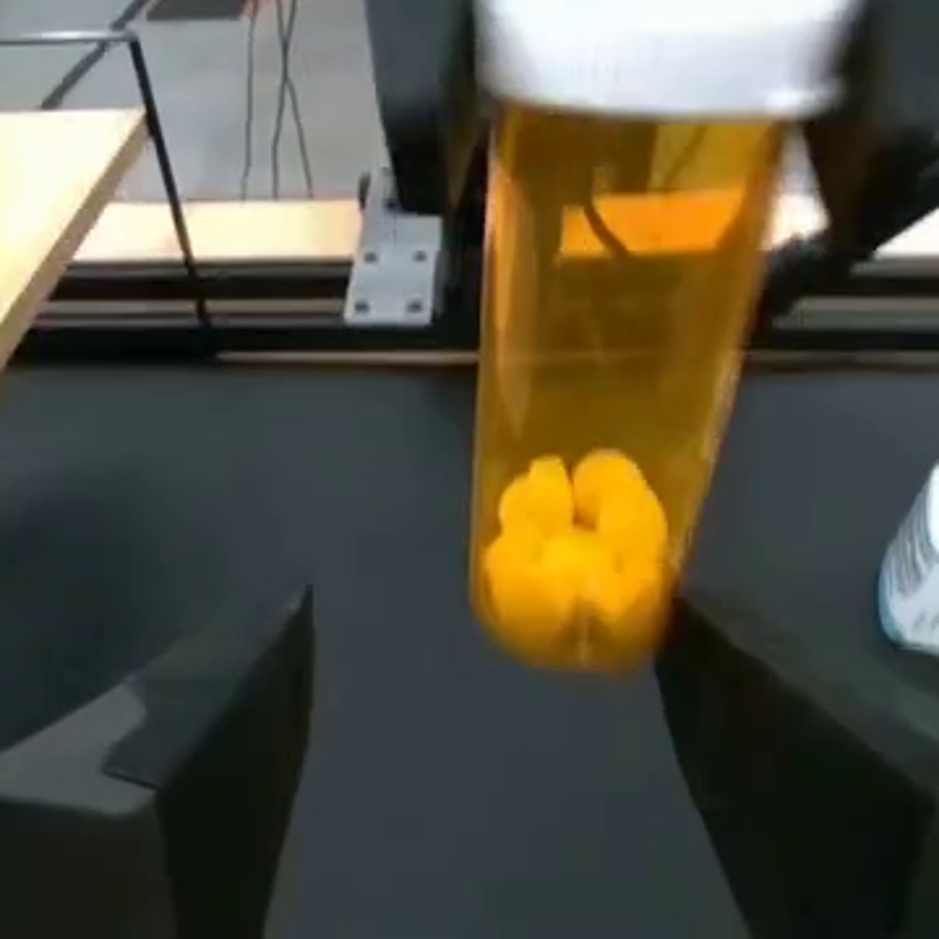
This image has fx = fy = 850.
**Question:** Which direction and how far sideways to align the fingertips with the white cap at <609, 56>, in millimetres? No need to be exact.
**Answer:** 4 mm right

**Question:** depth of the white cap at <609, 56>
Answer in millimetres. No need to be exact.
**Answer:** 59 mm

